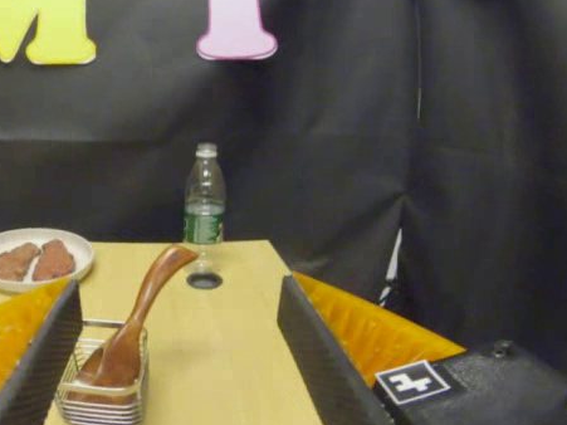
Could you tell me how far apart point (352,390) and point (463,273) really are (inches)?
33.8

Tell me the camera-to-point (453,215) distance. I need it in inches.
34.2

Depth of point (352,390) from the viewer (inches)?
3.6

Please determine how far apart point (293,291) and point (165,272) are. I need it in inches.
9.1

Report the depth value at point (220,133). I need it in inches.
32.3

